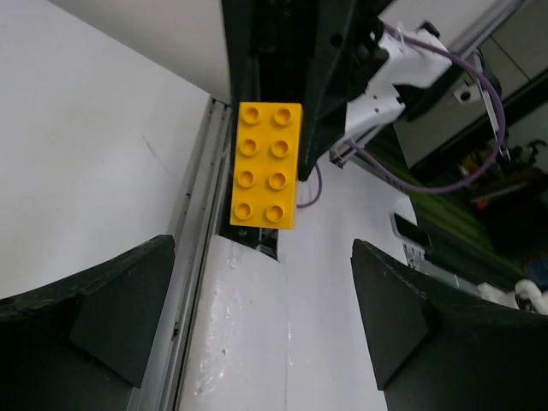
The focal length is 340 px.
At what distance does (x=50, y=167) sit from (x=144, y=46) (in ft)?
1.26

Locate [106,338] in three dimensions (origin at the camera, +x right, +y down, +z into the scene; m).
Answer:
(-0.046, 0.036, 0.092)

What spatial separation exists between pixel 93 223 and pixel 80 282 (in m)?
0.39

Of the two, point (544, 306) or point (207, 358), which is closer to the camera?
point (207, 358)

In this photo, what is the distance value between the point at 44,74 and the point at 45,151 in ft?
0.50

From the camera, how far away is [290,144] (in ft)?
0.55

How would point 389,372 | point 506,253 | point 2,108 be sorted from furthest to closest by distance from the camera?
point 506,253
point 2,108
point 389,372

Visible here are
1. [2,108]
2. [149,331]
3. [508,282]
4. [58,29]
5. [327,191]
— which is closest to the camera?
[149,331]

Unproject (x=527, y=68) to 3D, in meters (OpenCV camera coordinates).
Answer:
(2.241, -1.241, 2.938)

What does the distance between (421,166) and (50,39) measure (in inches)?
140.68

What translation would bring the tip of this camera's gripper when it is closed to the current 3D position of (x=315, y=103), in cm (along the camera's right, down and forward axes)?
(2.9, -7.4, 3.4)

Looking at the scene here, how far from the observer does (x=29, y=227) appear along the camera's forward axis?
1.266 feet

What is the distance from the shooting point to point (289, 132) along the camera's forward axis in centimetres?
16.7

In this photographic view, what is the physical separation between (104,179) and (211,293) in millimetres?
221

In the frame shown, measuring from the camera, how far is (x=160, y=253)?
0.443ft

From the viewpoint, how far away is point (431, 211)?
332.2cm

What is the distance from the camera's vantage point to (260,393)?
434mm

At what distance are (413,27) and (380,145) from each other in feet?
9.77

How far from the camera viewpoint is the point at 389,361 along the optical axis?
0.10m

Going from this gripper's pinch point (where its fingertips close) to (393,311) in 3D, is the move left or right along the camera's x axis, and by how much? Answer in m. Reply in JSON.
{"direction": "right", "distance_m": 0.041}

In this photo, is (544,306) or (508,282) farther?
(508,282)

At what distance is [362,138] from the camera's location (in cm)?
80.7

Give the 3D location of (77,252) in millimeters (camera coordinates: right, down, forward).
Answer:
(-237, 52, 402)

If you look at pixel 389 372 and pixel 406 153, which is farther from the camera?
pixel 406 153

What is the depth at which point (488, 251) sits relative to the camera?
3652 mm

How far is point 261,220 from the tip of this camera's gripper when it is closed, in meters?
0.02

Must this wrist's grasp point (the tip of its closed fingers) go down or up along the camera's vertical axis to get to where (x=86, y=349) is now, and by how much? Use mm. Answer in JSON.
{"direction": "down", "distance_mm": 18}
